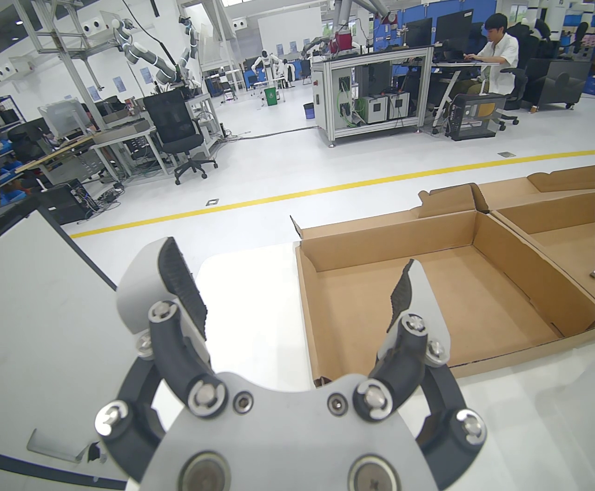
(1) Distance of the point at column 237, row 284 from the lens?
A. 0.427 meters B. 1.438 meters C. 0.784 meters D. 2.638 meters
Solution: A
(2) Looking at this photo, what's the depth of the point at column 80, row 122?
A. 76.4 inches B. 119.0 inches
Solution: B
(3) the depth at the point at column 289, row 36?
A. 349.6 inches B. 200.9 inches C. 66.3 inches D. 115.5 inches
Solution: B
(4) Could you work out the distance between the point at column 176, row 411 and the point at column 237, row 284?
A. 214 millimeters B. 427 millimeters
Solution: A
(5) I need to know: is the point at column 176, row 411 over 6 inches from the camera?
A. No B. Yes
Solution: B
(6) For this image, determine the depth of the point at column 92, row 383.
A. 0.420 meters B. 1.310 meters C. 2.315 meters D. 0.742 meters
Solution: A
